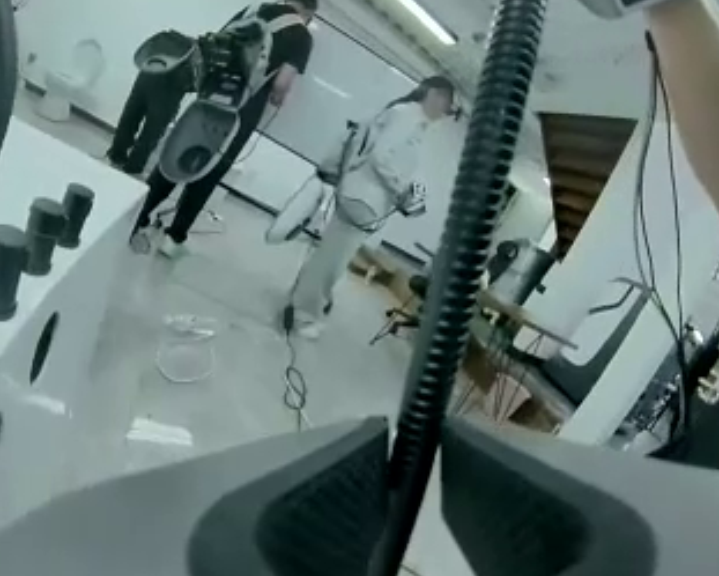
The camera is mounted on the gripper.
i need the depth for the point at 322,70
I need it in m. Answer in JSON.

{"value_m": 1.93}

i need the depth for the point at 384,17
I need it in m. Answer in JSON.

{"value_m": 3.18}

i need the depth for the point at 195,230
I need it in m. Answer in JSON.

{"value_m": 2.26}

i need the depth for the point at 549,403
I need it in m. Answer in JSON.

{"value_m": 2.02}

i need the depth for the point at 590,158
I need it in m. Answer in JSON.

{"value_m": 2.93}

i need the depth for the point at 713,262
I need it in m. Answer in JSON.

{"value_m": 1.45}

